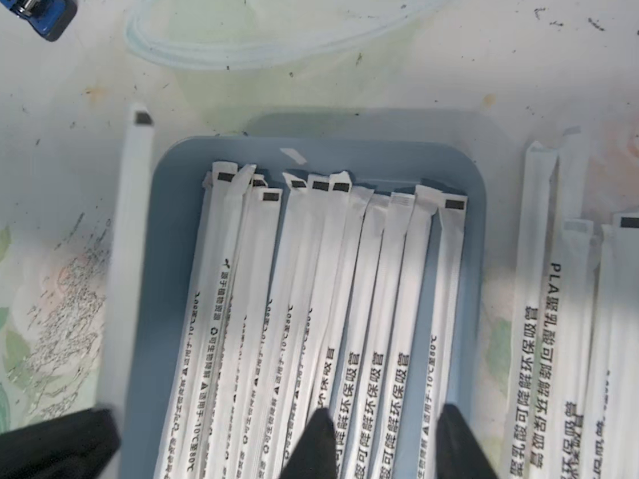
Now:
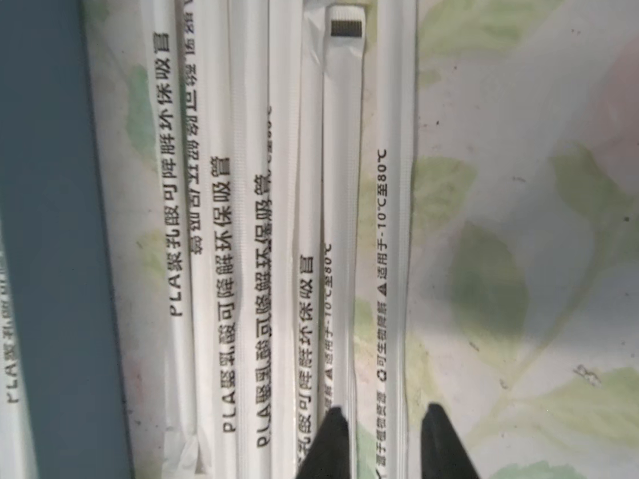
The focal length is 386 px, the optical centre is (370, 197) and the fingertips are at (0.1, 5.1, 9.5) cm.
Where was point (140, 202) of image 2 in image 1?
[485, 411]
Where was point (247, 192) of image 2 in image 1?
[590, 432]
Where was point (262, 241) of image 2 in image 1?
[598, 472]
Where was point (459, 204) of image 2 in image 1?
out of view
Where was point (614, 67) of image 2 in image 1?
out of view
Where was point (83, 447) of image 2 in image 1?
out of view
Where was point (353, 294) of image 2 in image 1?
out of view
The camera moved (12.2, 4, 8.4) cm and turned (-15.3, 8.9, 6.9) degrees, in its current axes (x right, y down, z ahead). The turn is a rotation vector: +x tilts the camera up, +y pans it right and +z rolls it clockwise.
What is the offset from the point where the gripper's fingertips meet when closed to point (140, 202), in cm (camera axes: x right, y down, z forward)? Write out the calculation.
Same point in image 1: (485, 411)
Lens distortion: small
With the camera's turn undone = (485, 411) rotated by (15.3, -8.9, -6.9) degrees = (430, 277)
Disparity in x = 430 − 140 = 290 px
Pixels from centre = 430 − 370 = 60 px
Depth = (focal length × move right − pixels from centre × move ahead) / disparity = (386 × 12.2 − 60 × 8.4) / 290 = (4709.2 − 504) / 290 = 4205.2 / 290 = 14.5 cm
Right of the camera = (x − centre x) × depth / focal length = (140 − 370) × 14.5 / 386 = -8.6 cm
Down from the camera = (y − centre y) × depth / focal length = (202 − 197) × 14.5 / 386 = 0.2 cm
Offset = (right, down, depth) − fingertips = (-8.6, 0.2, 14.5) − (0.1, 5.1, 9.5) = (-8.7, -4.9, 5.0) cm
If I closed now, would that point be between the fingertips? no
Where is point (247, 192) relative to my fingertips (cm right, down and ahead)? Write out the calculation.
Same point in image 1: (590, 432)
Lens distortion: small
With the camera's turn undone = (590, 432) rotated by (15.3, -8.9, -6.9) degrees = (515, 278)
Disparity in x = 515 − 247 = 268 px
Pixels from centre = 515 − 370 = 145 px
Depth = (focal length × move right − pixels from centre × move ahead) / disparity = (386 × 12.2 − 145 × 8.4) / 268 = (4709.2 − 1218) / 268 = 3491.2 / 268 = 13.0 cm
Right of the camera = (x − centre x) × depth / focal length = (247 − 370) × 13.0 / 386 = -4.1 cm
Down from the camera = (y − centre y) × depth / focal length = (192 − 197) × 13.0 / 386 = -0.2 cm
Offset = (right, down, depth) − fingertips = (-4.1, -0.2, 13.0) − (0.1, 5.1, 9.5) = (-4.2, -5.3, 3.5) cm
If I closed now, would that point be between the fingertips? no
